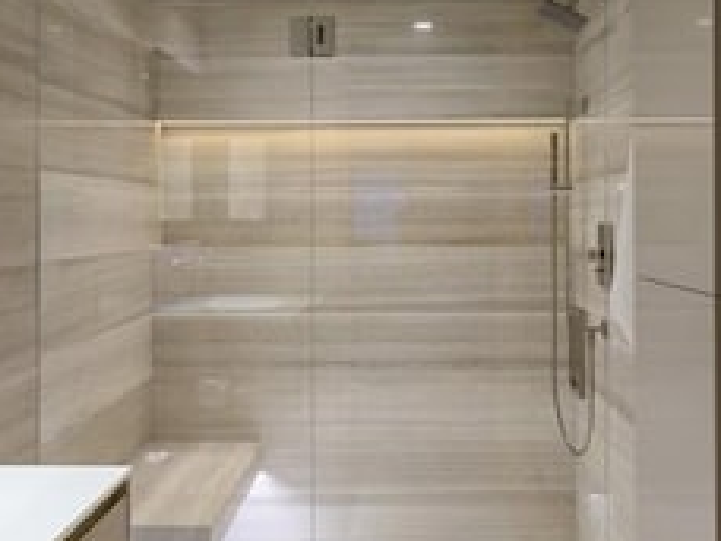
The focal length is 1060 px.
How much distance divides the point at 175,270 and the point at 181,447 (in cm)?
52

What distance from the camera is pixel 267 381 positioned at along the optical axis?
3.13 metres

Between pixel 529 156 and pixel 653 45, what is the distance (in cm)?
105

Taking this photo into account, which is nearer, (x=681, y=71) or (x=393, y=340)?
(x=681, y=71)

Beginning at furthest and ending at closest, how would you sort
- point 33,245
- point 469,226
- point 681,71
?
1. point 469,226
2. point 33,245
3. point 681,71

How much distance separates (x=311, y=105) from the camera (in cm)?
305

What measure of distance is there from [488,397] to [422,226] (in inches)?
22.6

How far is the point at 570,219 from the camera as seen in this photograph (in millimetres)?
3117

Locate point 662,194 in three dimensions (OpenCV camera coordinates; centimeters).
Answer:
(59, -15, 209)

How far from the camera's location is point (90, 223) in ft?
9.63

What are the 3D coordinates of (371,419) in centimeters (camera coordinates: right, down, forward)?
(3, 45, 321)

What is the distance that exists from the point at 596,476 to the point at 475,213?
842 millimetres

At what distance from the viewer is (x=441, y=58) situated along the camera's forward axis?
123 inches

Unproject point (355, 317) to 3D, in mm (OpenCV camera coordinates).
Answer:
(-15, 141, 3180)

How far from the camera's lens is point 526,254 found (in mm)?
3213

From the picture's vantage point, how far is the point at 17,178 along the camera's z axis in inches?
103

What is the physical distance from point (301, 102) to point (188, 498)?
3.88ft

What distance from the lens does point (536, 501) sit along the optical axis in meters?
3.27

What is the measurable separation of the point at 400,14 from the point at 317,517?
1486mm

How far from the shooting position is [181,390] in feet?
10.2

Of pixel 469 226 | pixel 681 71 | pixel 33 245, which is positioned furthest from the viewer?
pixel 469 226

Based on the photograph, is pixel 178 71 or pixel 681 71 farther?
pixel 178 71
